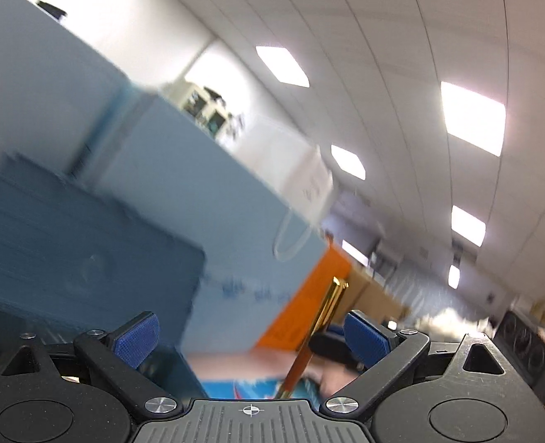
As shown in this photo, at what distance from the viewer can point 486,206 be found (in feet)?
9.80

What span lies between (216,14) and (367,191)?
401.8 centimetres

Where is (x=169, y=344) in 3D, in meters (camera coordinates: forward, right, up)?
(0.256, -0.093, -0.112)

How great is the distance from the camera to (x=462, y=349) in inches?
3.10

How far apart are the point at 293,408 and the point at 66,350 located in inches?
2.96

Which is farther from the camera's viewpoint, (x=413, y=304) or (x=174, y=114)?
(x=413, y=304)

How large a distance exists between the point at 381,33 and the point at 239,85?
8.736 feet

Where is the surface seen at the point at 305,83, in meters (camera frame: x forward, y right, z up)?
(3.575, 0.430, 1.719)

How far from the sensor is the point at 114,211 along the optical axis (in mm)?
214

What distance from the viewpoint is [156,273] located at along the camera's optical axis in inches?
9.74

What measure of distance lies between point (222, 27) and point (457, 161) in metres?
3.15

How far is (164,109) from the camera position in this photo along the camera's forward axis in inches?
8.82

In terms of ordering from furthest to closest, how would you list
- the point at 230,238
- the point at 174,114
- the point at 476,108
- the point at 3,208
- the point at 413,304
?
the point at 413,304 → the point at 476,108 → the point at 230,238 → the point at 174,114 → the point at 3,208

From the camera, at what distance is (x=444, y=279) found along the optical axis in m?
5.53

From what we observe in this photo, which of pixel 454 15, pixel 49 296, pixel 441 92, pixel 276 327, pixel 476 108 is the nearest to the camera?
pixel 49 296

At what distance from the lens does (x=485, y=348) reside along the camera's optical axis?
7.7 cm

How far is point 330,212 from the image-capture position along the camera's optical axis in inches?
250.86

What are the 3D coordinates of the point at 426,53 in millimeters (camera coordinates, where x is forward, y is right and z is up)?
(1823, 1134, 1238)

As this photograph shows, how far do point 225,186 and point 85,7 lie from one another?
3.78 metres

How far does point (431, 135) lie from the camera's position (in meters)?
2.75

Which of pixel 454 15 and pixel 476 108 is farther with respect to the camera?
pixel 476 108

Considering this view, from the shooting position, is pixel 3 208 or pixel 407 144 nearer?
pixel 3 208

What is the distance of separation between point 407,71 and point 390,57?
174mm
